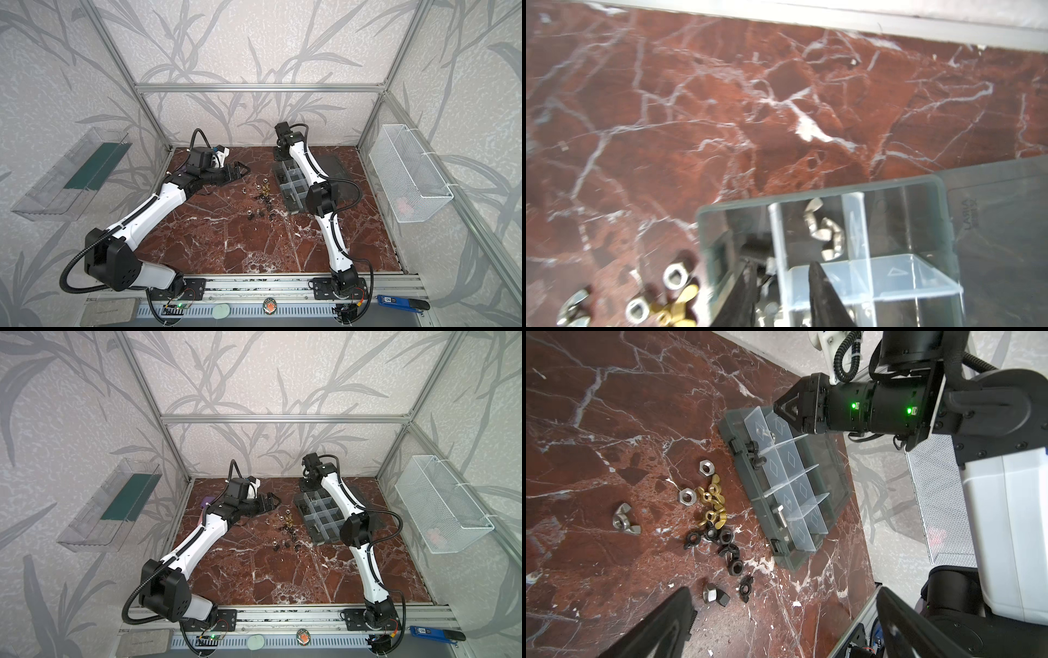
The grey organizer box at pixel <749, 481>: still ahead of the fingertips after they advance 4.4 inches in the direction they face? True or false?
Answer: True.
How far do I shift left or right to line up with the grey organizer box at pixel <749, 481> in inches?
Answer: left: 2.5
